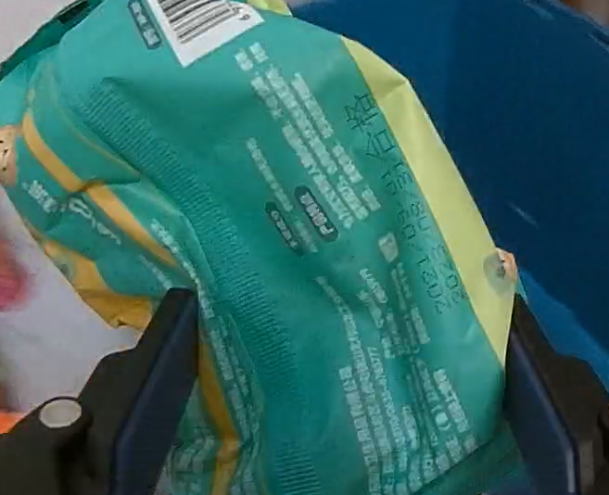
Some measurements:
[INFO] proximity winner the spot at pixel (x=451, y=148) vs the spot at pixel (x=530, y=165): the spot at pixel (x=530, y=165)
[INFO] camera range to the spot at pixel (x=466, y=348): 9.7 cm
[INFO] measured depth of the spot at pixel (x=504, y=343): 9.9 cm
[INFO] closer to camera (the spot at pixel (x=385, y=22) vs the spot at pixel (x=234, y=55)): the spot at pixel (x=234, y=55)
